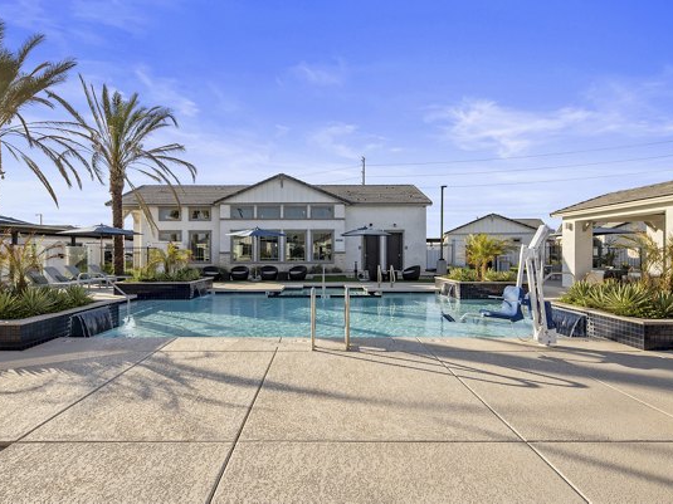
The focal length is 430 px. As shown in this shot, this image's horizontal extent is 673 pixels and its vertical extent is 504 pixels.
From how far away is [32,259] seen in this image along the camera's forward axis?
325 inches

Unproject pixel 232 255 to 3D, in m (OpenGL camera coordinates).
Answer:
(-6.15, -0.22, -25.23)

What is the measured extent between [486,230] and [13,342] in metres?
30.7

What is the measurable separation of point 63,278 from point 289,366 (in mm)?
12644

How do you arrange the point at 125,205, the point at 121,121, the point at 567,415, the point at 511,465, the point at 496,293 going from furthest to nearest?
the point at 125,205, the point at 121,121, the point at 496,293, the point at 567,415, the point at 511,465

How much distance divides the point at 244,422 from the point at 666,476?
309cm

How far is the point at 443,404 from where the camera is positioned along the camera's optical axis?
4.28m

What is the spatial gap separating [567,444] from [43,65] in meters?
17.2

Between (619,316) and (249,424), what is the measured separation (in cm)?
676

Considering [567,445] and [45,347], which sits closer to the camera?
[567,445]

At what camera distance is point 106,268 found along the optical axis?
21.6 m

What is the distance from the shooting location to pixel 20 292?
25.9 ft

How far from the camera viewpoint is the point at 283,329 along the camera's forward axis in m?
9.79

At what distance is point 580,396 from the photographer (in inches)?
180

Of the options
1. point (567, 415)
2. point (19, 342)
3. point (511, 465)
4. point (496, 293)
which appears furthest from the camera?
point (496, 293)

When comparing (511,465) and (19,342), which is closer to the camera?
(511,465)

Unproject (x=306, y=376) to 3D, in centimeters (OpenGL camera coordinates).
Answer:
(-36, -149, -516)

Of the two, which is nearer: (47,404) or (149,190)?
(47,404)

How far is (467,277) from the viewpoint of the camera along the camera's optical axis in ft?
54.2

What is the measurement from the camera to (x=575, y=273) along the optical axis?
57.0 ft

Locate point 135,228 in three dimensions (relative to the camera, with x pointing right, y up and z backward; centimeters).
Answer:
(-1256, 149, -2654)

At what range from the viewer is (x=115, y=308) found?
966 centimetres

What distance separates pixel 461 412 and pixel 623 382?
237cm
